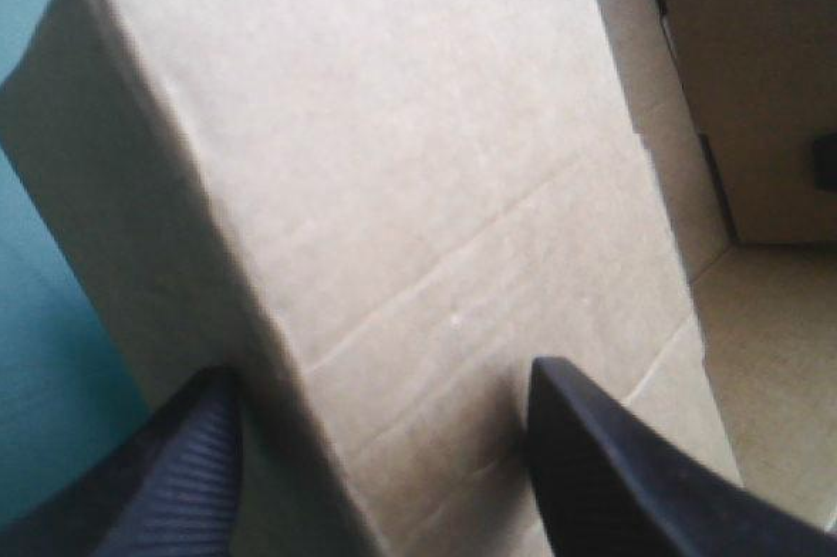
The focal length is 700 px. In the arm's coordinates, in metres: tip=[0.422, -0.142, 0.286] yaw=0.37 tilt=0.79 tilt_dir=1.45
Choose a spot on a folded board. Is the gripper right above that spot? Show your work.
Folded board: pixel (395, 208)
Spot straight below the gripper: (386, 412)
Offset right in the image ≈ -0.003 m
Offset up in the image ≈ 0.032 m
Image right, in the arm's axes = (cos(yaw), sin(yaw)) = (cos(0.37), sin(0.37)) = (0.932, 0.362)
Image up, in the arm's axes = (-sin(yaw), cos(yaw)) = (-0.362, 0.932)
Move = offset right × image right + offset up × image up = -0.003 × (0.932, 0.362) + 0.032 × (-0.362, 0.932) = (-0.014, 0.029) m
Goal = tip + move = (0.422, -0.142) + (-0.014, 0.029) = (0.408, -0.113) m
Distance to move = √((-0.014)² + 0.029²) = 0.032 m
Lined up (within 0.02 m)? 0.032 ≥ 0.02, so no
